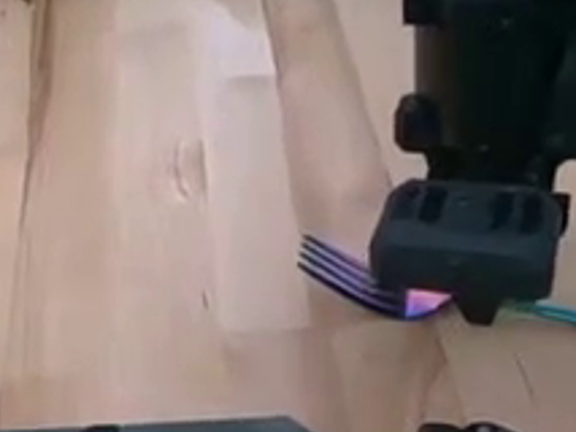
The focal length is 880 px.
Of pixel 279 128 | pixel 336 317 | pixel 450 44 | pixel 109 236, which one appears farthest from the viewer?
pixel 279 128

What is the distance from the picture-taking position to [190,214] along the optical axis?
0.431 metres

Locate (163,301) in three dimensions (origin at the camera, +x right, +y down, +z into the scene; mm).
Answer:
(-56, 38, 387)

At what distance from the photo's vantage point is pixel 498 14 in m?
0.292

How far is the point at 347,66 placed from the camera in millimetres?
533

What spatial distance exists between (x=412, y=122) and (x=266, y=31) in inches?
9.78

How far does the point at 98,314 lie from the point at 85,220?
63 millimetres

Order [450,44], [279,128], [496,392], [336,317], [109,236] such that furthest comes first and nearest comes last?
[279,128] > [109,236] > [336,317] > [496,392] > [450,44]

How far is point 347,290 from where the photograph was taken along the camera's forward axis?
1.291 feet

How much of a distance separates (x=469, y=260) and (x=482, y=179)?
0.056 meters

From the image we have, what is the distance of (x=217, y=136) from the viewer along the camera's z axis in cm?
47.9

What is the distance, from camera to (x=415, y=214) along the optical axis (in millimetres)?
293

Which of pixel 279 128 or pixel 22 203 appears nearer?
pixel 22 203

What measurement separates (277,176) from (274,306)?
89mm

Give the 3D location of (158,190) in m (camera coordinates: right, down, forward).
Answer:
(-0.066, -0.012, 0.442)

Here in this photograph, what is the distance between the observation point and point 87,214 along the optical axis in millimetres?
427

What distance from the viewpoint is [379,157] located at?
1.544ft

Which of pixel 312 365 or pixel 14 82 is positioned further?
pixel 14 82

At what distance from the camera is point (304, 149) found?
472 mm

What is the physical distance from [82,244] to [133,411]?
0.102 m

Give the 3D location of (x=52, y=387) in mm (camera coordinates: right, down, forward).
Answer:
(-97, 71, 348)

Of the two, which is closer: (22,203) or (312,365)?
(312,365)

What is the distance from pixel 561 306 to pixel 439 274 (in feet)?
0.462
